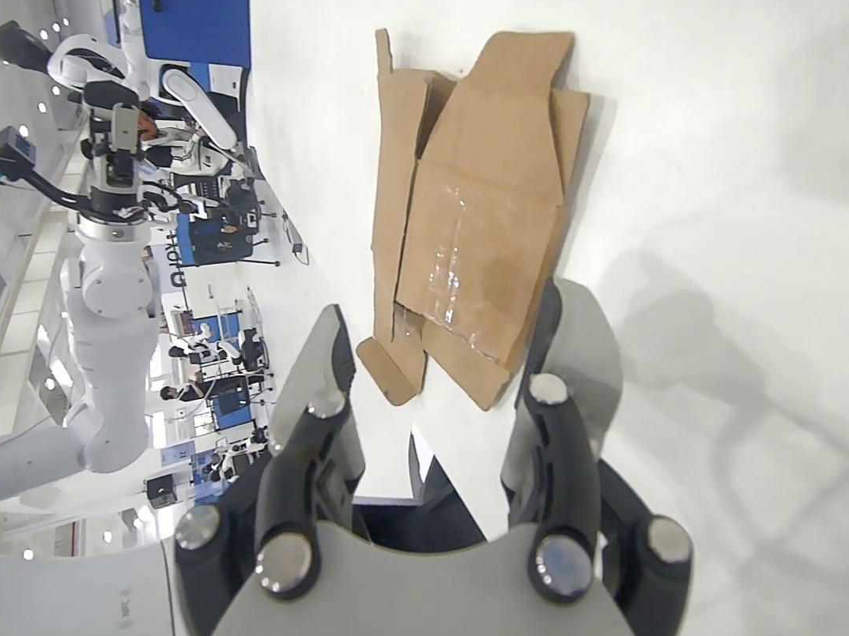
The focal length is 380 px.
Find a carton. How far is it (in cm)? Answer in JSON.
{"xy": [477, 157], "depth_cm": 16.5}
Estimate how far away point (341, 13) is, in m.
0.280
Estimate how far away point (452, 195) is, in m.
0.181
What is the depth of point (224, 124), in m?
2.153
